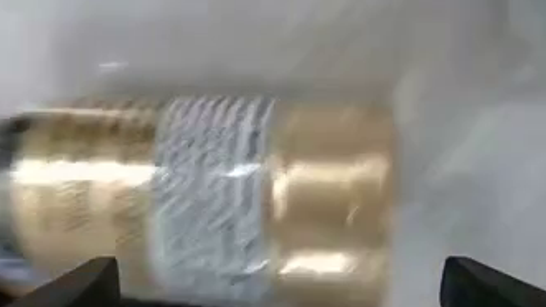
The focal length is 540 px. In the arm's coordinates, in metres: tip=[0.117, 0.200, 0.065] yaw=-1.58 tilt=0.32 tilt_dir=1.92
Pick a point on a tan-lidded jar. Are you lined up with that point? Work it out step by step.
Tan-lidded jar: pixel (185, 203)
Where the gripper would land: (302, 245)
Gap right in the image: about -0.028 m
Gap up in the image: about 0.007 m
Image right, in the arm's axes = (cos(yaw), sin(yaw)) = (cos(-1.58), sin(-1.58)) = (-0.009, -1.000)
Image up, in the arm's axes = (-sin(yaw), cos(yaw)) = (1.000, -0.009)
Move = gap right * image right + gap up * image up = -0.028 * (-0.009, -1.000) + 0.007 * (1.000, -0.009) = (0.007, 0.028) m
Goal = tip + move = (0.117, 0.200) + (0.007, 0.028) = (0.124, 0.228) m
Length of the move = sqrt(0.007^2 + 0.028^2) = 0.029 m
Lined up (within 0.02 m)? 0.029 >= 0.02, so no
